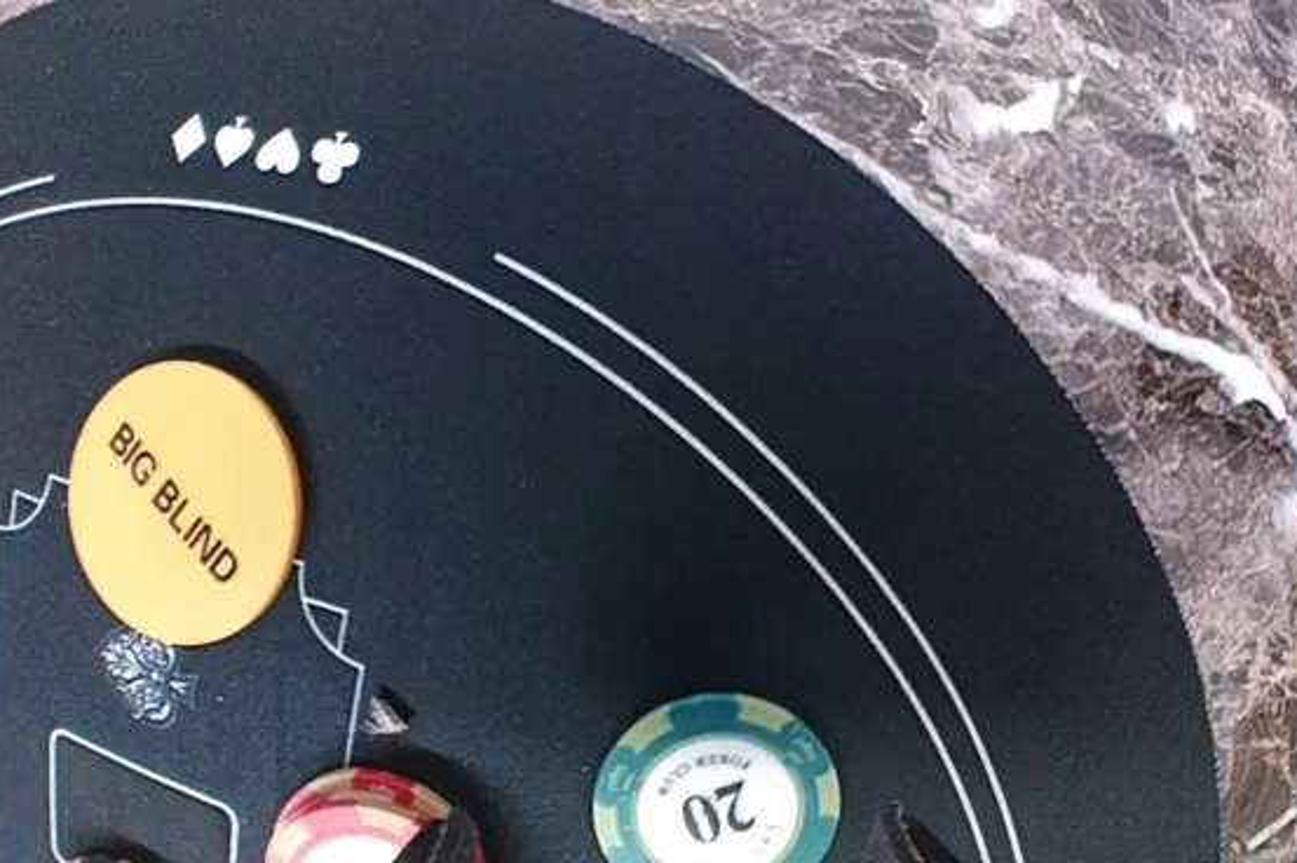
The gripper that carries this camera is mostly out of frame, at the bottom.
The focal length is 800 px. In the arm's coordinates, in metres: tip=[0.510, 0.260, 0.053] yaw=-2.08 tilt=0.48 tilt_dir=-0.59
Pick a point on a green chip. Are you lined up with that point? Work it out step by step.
Green chip: at (716, 800)
Where the gripper would land: (667, 781)
Error right in the picture ≈ 0.009 m
Error up in the picture ≈ -0.003 m
Picture right, in the arm's axes = (cos(yaw), sin(yaw)) = (cos(-2.08), sin(-2.08)) = (-0.487, -0.873)
Picture up, in the arm's axes = (-sin(yaw), cos(yaw)) = (0.873, -0.487)
Move = error right × picture right + error up × picture up = 0.009 × (-0.487, -0.873) + (-0.003) × (0.873, -0.487) = (-0.007, -0.006) m
Target = tip + move = (0.510, 0.260) + (-0.007, -0.006) = (0.503, 0.254) m
Distance to move = √((-0.007)² + (-0.006)²) = 0.009 m
Lined up (within 0.02 m)? 0.009 < 0.02, so yes
